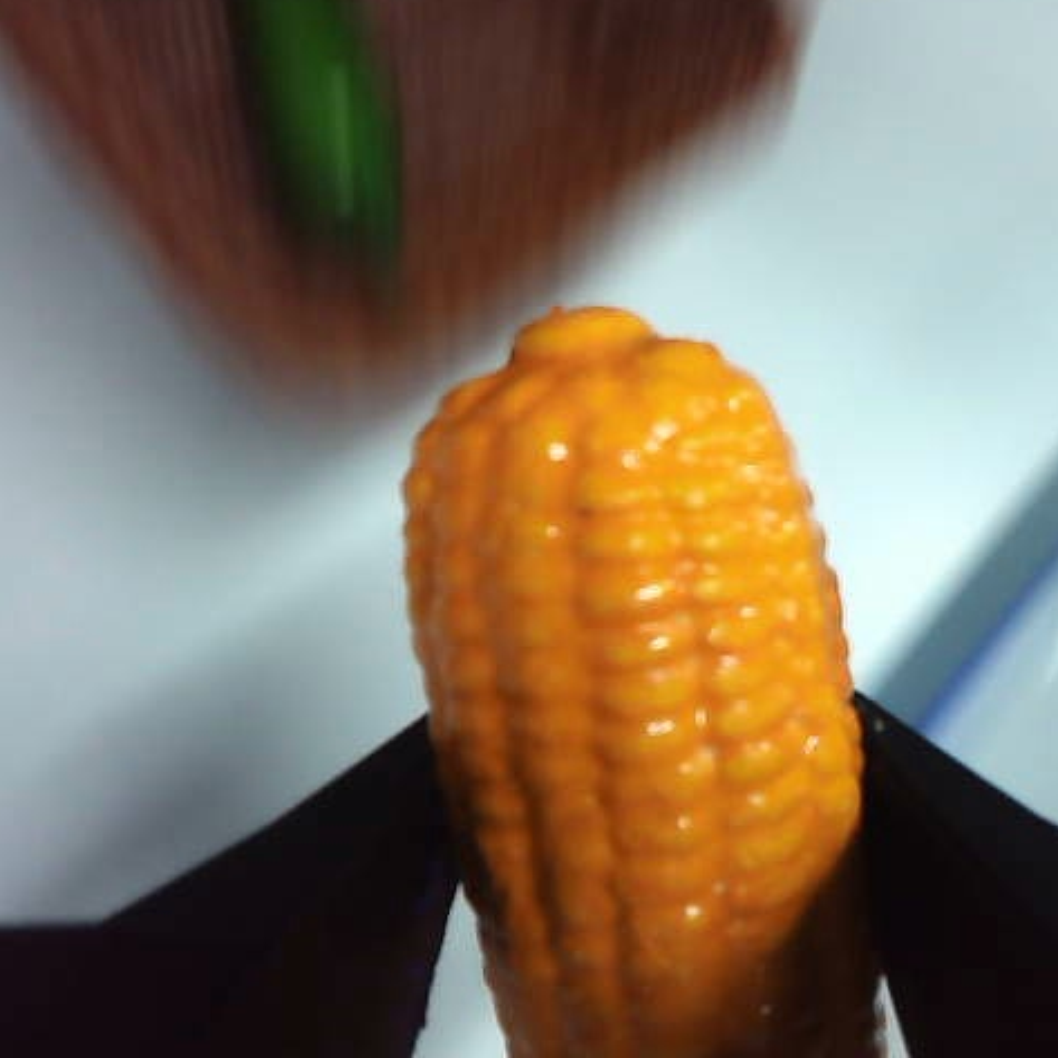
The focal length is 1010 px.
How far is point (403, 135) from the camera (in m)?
0.378
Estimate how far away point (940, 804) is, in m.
0.098
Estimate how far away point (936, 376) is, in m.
0.458
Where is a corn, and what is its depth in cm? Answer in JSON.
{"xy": [636, 701], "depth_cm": 9.2}
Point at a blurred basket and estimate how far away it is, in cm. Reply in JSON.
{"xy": [464, 142], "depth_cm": 37.8}
